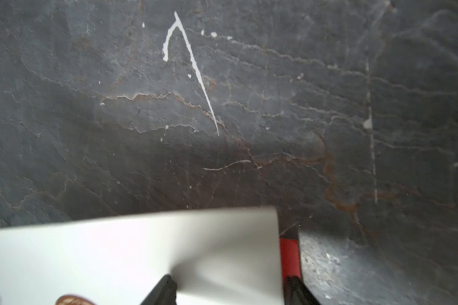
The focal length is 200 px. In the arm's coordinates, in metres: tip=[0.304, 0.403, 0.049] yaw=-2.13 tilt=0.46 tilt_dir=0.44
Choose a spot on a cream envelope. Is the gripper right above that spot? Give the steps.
Cream envelope: at (102, 261)
Where the gripper would land: (255, 244)
Offset right in the picture ~ -0.082 m
Offset up in the picture ~ -0.008 m
Picture right, in the arm's axes = (cos(yaw), sin(yaw)) = (cos(-2.13), sin(-2.13)) = (-0.531, -0.848)
Picture up, in the arm's axes = (-sin(yaw), cos(yaw)) = (0.848, -0.531)
Move = offset right * picture right + offset up * picture up = -0.082 * (-0.531, -0.848) + (-0.008) * (0.848, -0.531) = (0.037, 0.074) m
Target = tip + move = (0.304, 0.403) + (0.037, 0.074) = (0.341, 0.477) m
Length of the move = sqrt(0.037**2 + 0.074**2) = 0.083 m
Lined up (within 0.02 m)? 0.083 >= 0.02, so no
